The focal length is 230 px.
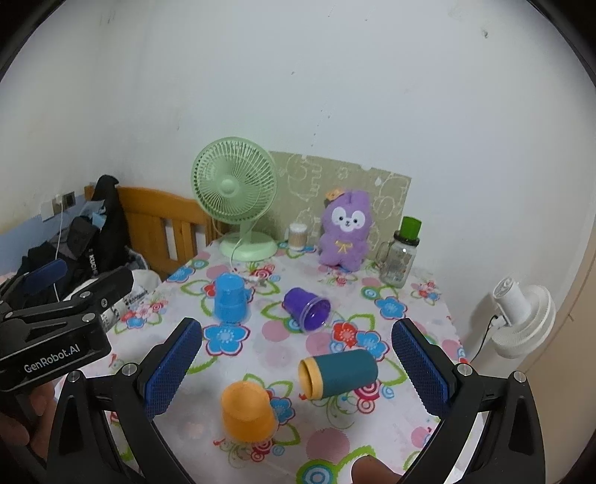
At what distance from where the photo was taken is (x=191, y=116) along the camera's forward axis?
24.94 inches

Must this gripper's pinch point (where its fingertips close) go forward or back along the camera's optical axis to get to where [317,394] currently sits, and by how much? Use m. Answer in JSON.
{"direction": "forward", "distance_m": 0.137}

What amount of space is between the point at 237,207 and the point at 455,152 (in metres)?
0.65

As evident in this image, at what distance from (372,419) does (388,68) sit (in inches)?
32.24

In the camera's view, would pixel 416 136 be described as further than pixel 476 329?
No

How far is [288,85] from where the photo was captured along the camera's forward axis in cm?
54.3

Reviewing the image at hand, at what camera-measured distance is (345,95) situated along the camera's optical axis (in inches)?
20.72

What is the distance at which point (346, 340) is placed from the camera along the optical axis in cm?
40.7

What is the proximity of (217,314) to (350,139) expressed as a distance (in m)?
0.56

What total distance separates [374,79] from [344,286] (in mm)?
596

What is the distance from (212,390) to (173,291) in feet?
0.89

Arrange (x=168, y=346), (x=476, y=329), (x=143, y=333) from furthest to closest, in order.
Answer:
(x=476, y=329) → (x=143, y=333) → (x=168, y=346)

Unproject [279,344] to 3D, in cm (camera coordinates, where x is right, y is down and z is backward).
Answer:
(-3.0, 15.9, -38.3)

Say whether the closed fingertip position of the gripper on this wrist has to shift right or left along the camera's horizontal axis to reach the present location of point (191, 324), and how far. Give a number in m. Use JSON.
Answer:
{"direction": "left", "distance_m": 0.050}

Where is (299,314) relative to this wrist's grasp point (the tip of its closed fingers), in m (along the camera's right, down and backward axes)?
(0.004, 0.070, -0.267)

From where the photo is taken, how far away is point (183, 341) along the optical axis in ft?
0.28

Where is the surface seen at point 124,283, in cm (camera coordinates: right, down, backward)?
(-11.1, 1.9, -11.8)

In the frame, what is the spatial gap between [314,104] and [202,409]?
74.4cm

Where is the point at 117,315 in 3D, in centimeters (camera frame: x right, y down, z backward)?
(-48.4, 16.4, -46.8)

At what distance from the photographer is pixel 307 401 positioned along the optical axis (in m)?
0.29

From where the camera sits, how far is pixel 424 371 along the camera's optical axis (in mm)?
71

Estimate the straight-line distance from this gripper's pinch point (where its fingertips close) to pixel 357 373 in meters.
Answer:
0.23

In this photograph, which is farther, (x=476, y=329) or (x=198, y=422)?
(x=476, y=329)

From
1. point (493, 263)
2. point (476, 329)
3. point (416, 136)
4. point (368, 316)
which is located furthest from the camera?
point (476, 329)

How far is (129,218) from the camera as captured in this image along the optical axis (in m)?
0.84

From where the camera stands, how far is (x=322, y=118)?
57.3 cm

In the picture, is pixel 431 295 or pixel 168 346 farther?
pixel 431 295
